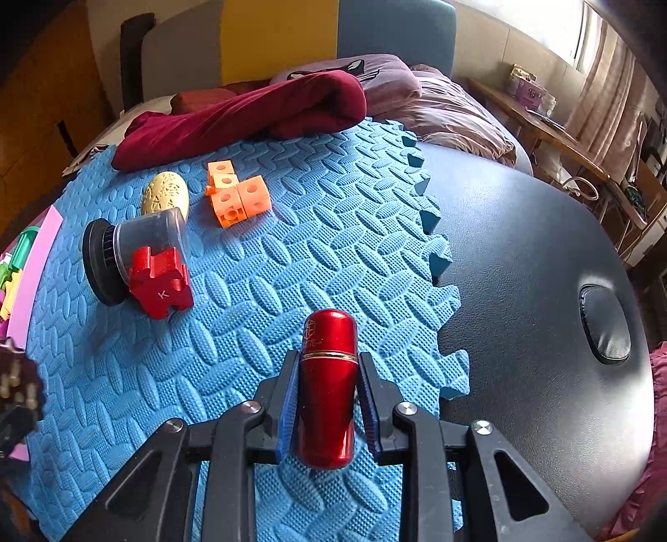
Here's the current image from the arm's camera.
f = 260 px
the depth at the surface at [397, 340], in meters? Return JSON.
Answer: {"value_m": 0.136}
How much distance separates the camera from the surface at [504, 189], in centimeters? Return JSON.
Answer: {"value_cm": 24.3}
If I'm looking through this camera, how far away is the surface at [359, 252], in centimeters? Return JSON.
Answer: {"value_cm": 16.5}
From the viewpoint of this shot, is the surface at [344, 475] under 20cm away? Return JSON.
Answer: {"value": true}
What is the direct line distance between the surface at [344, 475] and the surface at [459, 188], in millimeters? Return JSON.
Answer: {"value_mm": 266}
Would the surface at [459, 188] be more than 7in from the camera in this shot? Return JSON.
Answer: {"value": true}
